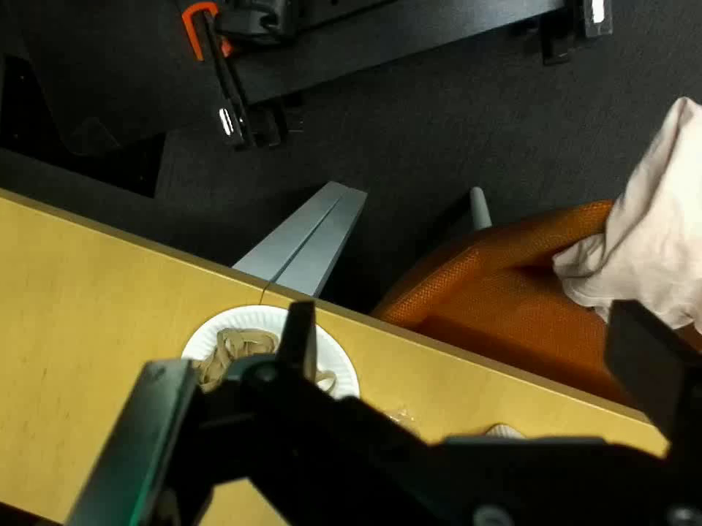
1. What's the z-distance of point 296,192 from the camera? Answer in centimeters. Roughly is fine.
roughly 139 centimetres
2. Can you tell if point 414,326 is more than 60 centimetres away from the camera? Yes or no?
yes
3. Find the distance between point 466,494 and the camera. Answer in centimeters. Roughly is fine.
roughly 7 centimetres
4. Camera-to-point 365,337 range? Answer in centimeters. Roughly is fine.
roughly 63 centimetres
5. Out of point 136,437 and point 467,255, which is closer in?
point 136,437
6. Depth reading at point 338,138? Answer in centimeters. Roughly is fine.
roughly 133 centimetres
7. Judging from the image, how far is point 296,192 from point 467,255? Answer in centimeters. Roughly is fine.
roughly 78 centimetres
